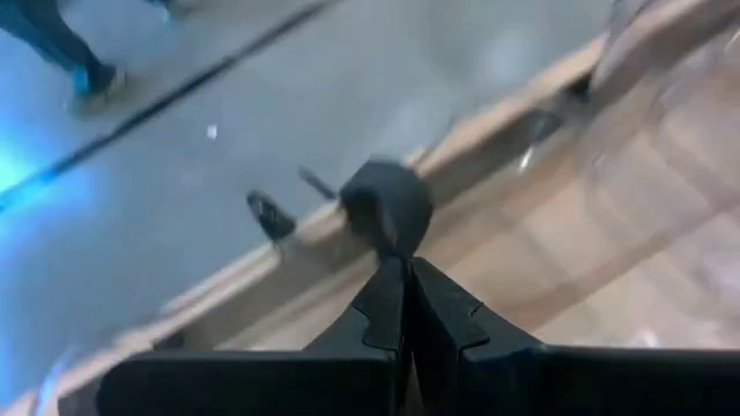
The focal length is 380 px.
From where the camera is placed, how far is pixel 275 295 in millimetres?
245

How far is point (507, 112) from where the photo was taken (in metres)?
0.243

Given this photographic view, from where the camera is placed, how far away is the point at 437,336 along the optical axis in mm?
71

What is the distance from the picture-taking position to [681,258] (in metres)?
0.210

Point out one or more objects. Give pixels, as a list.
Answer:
- small black band (387, 207)

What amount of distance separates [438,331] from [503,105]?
0.213 metres

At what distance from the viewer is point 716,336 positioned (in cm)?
19.4

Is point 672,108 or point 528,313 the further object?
point 672,108

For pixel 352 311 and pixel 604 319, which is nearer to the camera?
pixel 352 311

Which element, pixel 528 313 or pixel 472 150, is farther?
pixel 472 150

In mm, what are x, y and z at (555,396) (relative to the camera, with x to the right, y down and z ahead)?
(18, 18, 36)

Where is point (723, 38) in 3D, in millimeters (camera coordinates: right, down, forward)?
(226, -111, 239)

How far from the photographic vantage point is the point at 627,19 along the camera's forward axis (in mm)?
257

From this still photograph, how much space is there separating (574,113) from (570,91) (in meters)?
0.014

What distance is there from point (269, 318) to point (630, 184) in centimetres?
24.4

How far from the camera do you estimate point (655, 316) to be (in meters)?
0.203

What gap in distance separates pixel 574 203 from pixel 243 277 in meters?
0.215

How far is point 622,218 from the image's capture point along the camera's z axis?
0.223m
